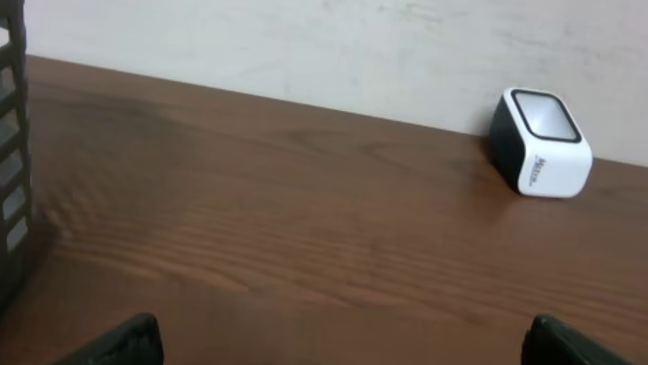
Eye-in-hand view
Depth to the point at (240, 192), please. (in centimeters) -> 41.7
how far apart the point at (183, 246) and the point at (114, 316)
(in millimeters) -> 76
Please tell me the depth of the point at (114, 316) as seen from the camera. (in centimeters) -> 28.4
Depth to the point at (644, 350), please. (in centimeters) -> 32.6
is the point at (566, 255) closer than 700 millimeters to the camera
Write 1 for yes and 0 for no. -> 1
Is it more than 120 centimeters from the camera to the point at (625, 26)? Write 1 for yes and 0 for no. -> 0
